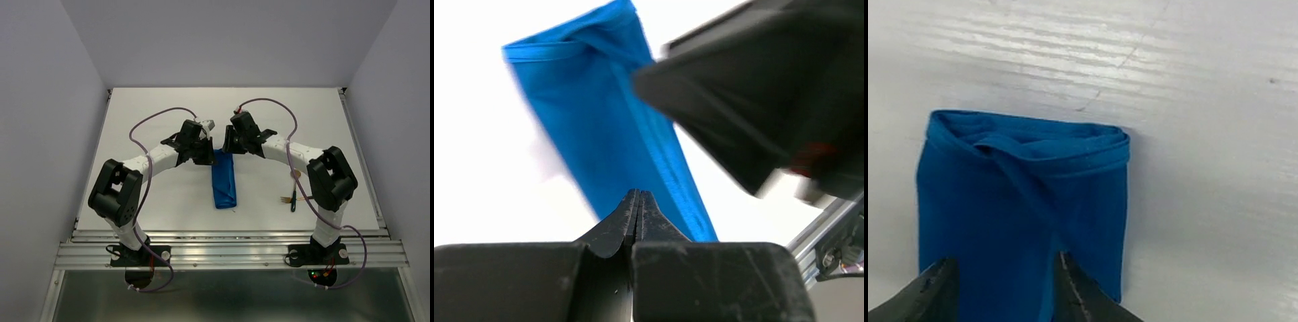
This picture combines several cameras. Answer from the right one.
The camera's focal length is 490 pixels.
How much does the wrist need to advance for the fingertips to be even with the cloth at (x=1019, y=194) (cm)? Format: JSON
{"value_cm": 4.2}
